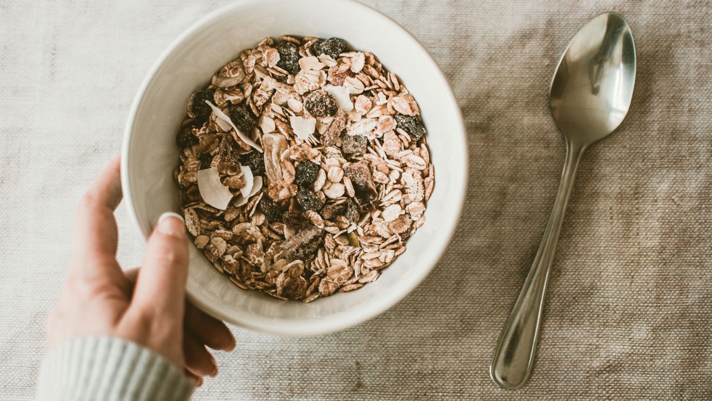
(1) How long is it, the coconut flake at (233, 127)? Measure in meters.
Solution: 0.033
(2) Find the true width of the muesli in bowl. Measure in meters.
Solution: 0.113
(3) How far does the metal spoon extend at its longest? Measure in meters.
Solution: 0.193
(4) I want to know how far the spoon handle is from the camera. Measure in meters.
Solution: 0.256
(5) the depth at the coconut flake at (233, 127)? Measure in meters.
Solution: 0.222
(6) how long the spoon handle in real life
Measure in meters.
Solution: 0.126
